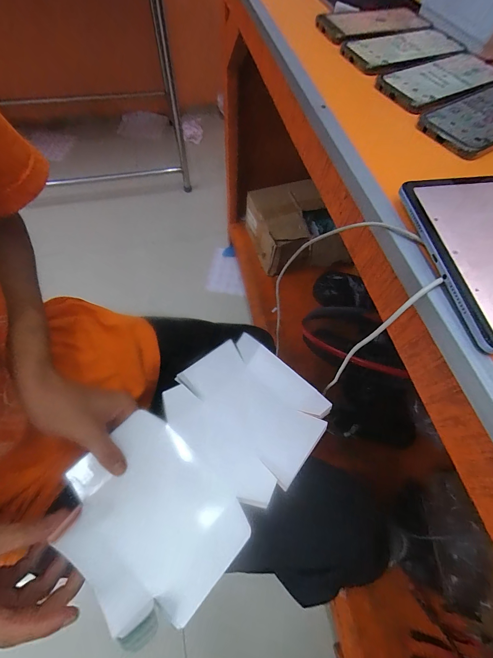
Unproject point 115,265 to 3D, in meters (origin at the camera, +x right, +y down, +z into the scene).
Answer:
(-0.550, -0.268, 1.195)

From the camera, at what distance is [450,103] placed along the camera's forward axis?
33.2 centimetres

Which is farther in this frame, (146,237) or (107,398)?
(146,237)

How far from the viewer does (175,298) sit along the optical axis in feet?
4.08

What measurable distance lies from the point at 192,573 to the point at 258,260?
950 mm

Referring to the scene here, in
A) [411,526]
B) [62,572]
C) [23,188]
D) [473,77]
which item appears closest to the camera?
[62,572]

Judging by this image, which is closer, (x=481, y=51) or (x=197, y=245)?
(x=481, y=51)

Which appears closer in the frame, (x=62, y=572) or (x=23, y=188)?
(x=62, y=572)

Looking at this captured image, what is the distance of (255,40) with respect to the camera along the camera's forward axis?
455mm

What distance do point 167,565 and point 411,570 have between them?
0.69m

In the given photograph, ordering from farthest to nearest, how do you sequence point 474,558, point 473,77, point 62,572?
1. point 474,558
2. point 473,77
3. point 62,572

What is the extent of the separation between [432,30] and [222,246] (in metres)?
0.93

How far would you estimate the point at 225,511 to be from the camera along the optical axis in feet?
0.97

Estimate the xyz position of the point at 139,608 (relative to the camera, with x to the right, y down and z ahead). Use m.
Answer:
(-0.094, 0.245, 0.249)

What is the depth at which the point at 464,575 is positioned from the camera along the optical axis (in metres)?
0.58

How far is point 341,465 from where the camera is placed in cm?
78.5

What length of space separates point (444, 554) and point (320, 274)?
80.7cm

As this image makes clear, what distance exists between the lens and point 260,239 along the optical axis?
1.02 m

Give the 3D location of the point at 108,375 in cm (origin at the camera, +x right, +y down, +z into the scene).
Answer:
(-19.3, 6.5, 39.7)

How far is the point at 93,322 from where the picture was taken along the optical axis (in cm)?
42.2

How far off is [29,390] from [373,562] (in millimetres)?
815

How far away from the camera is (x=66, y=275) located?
1.17 metres

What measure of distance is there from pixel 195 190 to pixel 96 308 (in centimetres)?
115.5
